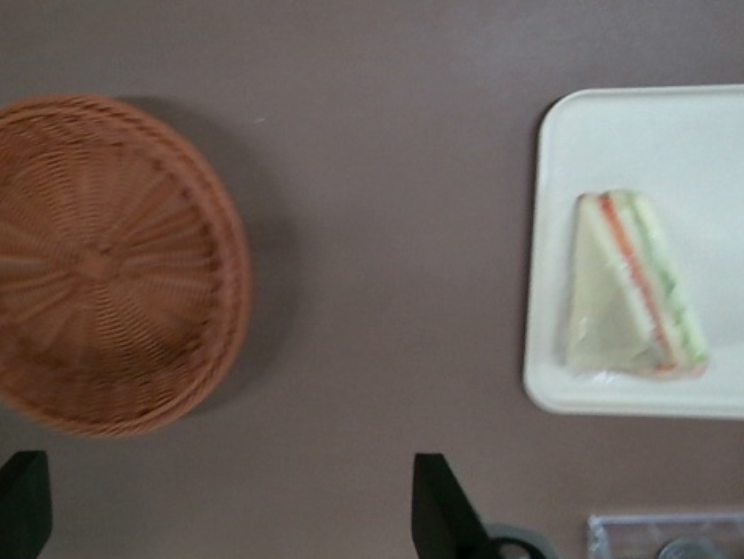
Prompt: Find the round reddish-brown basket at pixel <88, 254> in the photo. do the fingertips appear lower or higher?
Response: lower

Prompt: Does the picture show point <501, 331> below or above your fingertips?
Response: above

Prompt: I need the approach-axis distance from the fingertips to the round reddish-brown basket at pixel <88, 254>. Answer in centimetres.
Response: 39.4 cm

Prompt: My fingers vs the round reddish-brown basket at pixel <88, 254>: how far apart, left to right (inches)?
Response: left: 6.2 in

